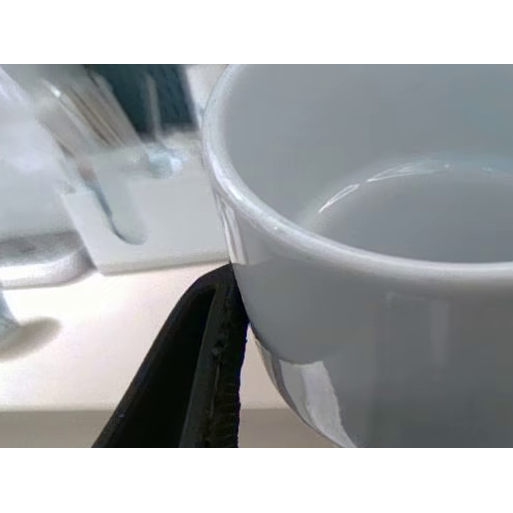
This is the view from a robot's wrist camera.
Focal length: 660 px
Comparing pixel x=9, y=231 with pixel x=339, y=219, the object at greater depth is pixel x=9, y=231.
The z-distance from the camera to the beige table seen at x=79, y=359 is 64.9 cm.
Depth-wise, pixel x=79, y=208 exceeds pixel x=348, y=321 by 70.0 cm.
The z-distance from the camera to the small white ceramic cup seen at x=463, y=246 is 12.7 cm.
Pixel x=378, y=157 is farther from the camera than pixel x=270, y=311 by 4.1 cm.
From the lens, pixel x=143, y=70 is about 86.1 cm away.
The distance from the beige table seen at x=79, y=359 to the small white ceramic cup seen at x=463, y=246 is 56.6 cm.
